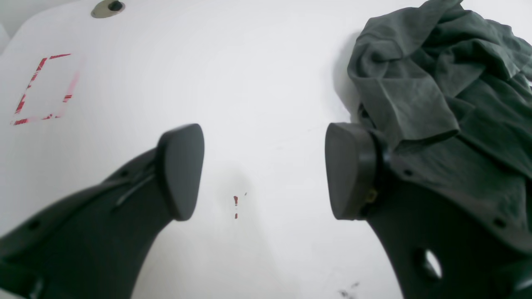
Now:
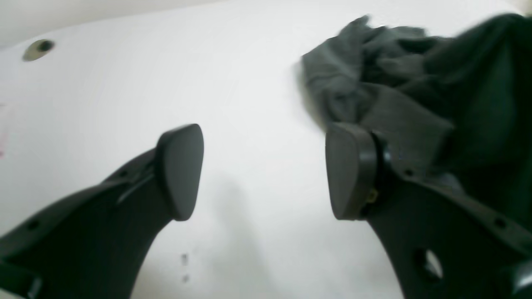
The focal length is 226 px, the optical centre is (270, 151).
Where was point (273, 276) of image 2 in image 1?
[320, 225]
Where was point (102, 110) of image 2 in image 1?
[165, 67]
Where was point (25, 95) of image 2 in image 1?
[98, 49]
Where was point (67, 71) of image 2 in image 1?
[134, 30]
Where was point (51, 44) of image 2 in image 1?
[120, 5]
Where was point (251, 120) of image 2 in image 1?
[305, 87]
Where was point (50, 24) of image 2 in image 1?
out of view
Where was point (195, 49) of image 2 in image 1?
[252, 17]
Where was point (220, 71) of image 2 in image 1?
[276, 39]
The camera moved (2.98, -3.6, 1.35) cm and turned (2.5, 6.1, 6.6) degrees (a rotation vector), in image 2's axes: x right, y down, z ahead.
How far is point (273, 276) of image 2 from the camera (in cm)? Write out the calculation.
Same point in image 1: (320, 225)
Lens distortion: small
Corrected for the turn = (320, 225) rotated by (-2.5, -6.1, -6.6) degrees = (304, 230)
Shift in y = 230 - 276 = -46 px
Pixels from centre = 230 - 151 = 79 px
Depth = (focal length * move down - pixels from centre * move ahead) / shift = (226 * (-3.6) - 79 * 1.35) / (-46) = (-813.6 - 106.65) / (-46) = -920.25 / (-46) = 20.0 cm
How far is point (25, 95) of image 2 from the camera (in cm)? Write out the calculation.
Same point in image 1: (98, 49)
Lens distortion: too large to triangulate
Depth ≈ 35.7 cm
